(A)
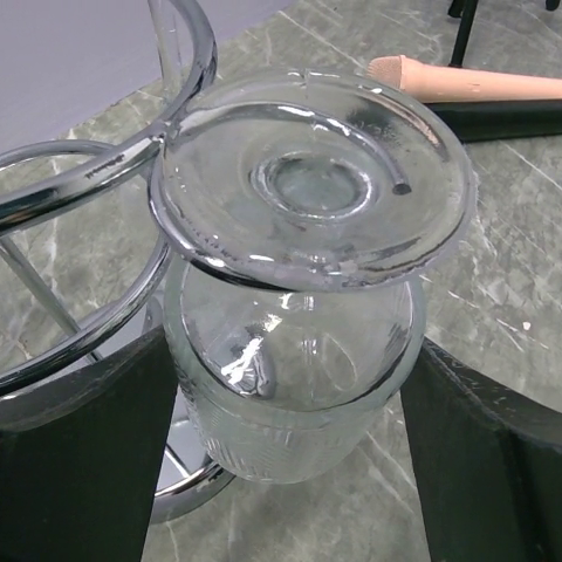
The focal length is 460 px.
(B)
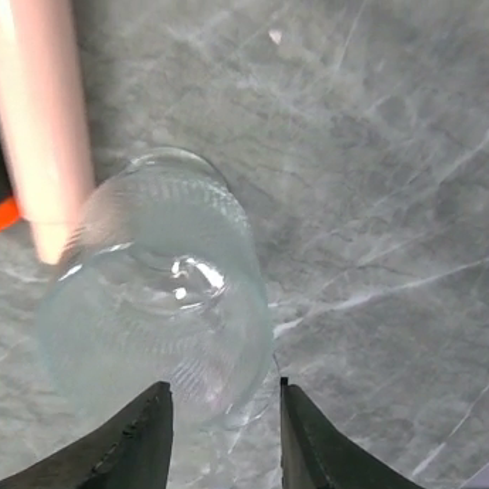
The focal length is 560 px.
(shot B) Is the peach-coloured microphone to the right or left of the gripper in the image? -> left
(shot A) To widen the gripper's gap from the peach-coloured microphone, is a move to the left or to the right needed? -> left
